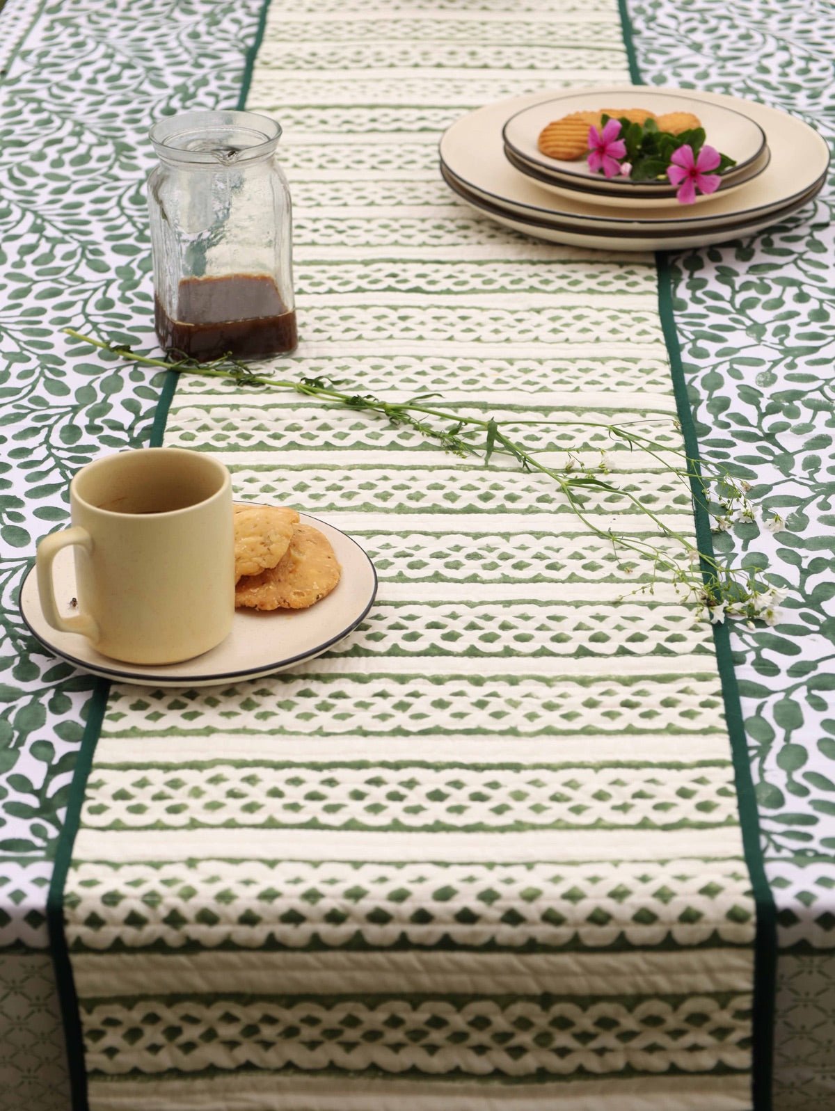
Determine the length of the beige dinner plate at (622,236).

About 24.5 cm

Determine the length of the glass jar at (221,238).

About 14.9 cm

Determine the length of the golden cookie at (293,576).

About 5.5 cm

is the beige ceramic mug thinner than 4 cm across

No

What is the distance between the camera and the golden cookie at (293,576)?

About 103.7 cm

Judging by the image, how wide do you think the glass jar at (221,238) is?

About 8.5 cm

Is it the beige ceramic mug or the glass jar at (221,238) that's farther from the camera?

The glass jar

